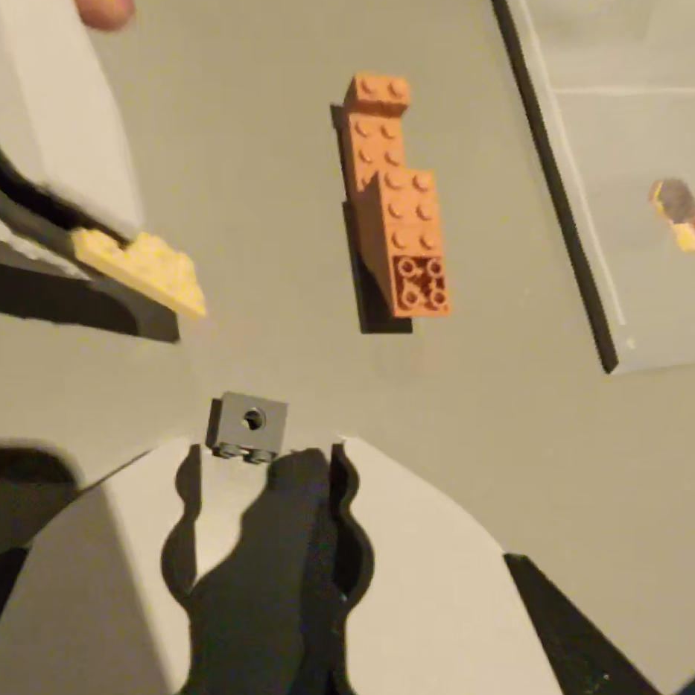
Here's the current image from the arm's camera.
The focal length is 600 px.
Of pixel <451, 439> and pixel <439, 71>, which lies nearer to the camera? Answer in JSON.
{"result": "pixel <451, 439>"}
Pixel <508, 252> vs pixel <12, 15>: how much deeper into the scene is the first? Give it in centimetres. Round it. Answer in JSON.
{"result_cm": 11}
Report the depth value at pixel <36, 351>. Give it in centimetres. Round it. Answer in JSON.
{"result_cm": 14}
